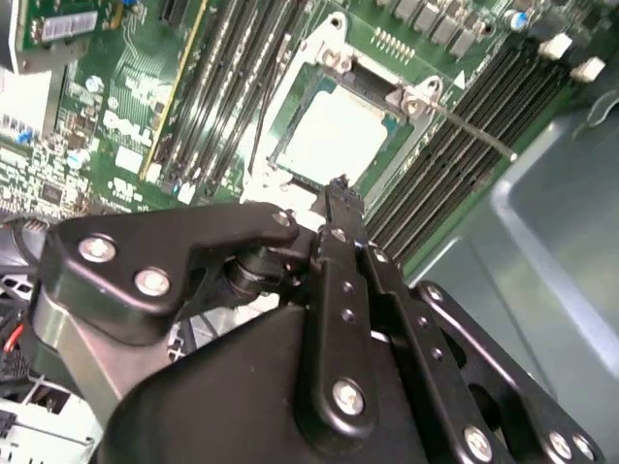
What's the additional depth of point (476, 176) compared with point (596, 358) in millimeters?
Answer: 82
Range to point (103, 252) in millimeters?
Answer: 69
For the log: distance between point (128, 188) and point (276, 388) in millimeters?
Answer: 195
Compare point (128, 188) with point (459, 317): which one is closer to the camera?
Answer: point (459, 317)
